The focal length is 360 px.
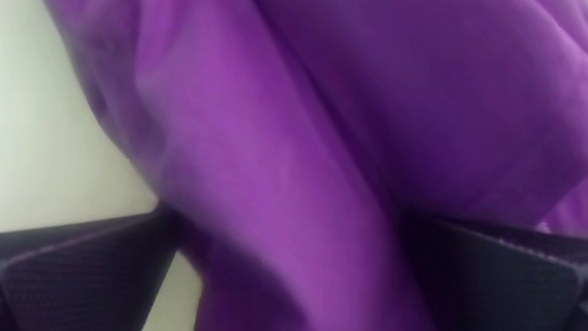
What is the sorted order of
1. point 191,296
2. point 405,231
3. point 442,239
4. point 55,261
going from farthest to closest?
point 191,296 → point 405,231 → point 442,239 → point 55,261

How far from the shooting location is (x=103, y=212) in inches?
5.29

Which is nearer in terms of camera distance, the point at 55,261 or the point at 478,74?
the point at 55,261

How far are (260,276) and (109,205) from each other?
0.083 m

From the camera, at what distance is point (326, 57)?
3.95 inches

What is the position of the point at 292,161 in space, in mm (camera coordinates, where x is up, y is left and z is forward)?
(1, 0, 96)

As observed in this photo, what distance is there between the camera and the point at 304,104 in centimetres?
10.2

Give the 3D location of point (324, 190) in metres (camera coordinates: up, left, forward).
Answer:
(-0.007, -0.008, 0.098)

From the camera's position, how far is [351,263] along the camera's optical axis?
96 mm

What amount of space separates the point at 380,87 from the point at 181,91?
5.5 cm

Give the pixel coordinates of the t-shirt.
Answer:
(262, 152)

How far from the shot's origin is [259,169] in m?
0.091

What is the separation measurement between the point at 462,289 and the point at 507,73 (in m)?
0.057

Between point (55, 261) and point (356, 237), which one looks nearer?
point (55, 261)

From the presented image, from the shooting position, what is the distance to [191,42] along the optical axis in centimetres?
9.4

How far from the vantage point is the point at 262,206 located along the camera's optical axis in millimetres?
89

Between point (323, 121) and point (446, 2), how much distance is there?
4.9cm

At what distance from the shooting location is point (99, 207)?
13.4 centimetres
